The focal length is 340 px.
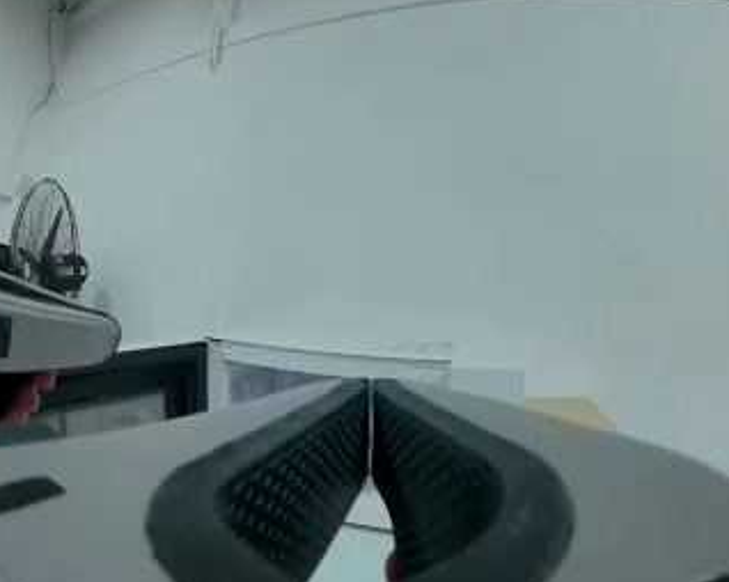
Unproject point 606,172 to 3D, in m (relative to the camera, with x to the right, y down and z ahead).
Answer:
(0.711, -0.312, 0.840)

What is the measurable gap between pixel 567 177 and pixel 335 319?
0.82 metres

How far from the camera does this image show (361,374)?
1.396 feet

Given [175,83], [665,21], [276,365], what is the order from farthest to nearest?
[175,83], [665,21], [276,365]

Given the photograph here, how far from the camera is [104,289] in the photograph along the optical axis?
143.9 cm

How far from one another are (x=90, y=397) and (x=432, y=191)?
931 millimetres

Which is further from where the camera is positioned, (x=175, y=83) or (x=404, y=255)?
(x=175, y=83)

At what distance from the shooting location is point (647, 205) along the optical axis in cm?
81.1

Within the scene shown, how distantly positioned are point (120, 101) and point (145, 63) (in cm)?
24.3

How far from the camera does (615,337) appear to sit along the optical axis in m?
0.86

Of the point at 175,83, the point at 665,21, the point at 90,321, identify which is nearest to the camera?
the point at 90,321

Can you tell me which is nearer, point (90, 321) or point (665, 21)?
point (90, 321)

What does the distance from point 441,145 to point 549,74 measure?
1.422ft

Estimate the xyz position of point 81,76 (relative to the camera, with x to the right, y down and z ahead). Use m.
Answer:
(-1.781, -1.192, 1.518)

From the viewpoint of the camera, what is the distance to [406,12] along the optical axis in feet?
3.22

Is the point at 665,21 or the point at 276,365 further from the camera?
the point at 665,21

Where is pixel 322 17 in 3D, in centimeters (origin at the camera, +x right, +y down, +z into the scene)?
(-18.1, -105.3, 107.2)

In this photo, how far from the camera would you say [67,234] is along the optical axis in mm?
1042

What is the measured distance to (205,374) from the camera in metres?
0.48

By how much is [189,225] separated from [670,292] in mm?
1645

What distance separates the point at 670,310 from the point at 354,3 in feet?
5.00

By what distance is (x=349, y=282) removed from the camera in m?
1.08

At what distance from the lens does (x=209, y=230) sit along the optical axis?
4.055ft
